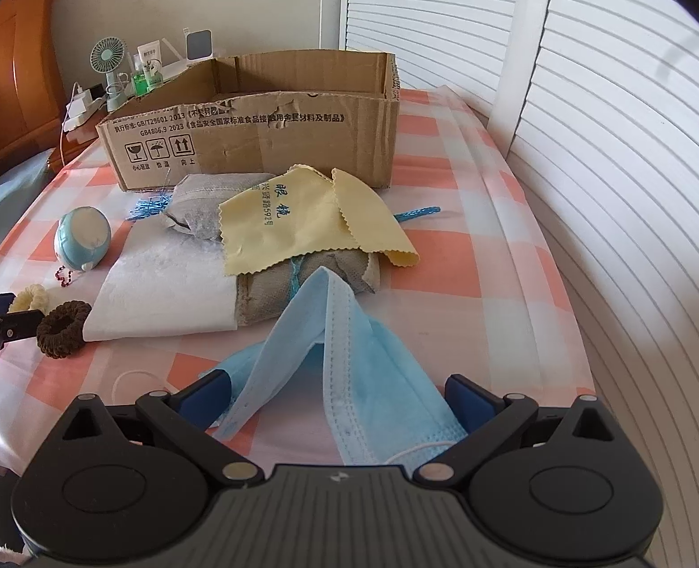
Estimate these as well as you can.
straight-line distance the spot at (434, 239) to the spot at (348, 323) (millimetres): 122
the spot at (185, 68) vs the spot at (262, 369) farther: spot at (185, 68)
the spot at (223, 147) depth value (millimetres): 227
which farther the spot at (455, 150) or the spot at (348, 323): spot at (455, 150)
